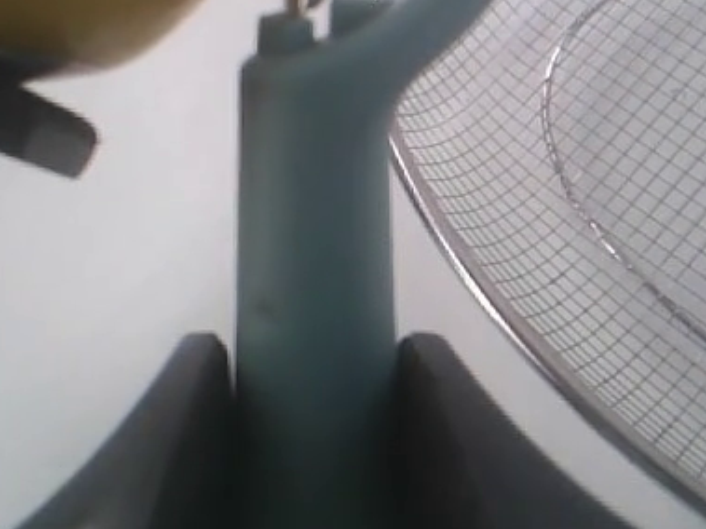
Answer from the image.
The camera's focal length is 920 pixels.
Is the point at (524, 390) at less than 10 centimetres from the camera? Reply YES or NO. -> NO
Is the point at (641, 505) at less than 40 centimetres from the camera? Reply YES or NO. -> YES
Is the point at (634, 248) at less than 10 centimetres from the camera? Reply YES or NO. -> NO
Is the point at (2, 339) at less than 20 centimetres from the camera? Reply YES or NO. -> NO
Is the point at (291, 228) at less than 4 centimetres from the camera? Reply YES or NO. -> NO
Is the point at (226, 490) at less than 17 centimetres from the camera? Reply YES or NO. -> YES
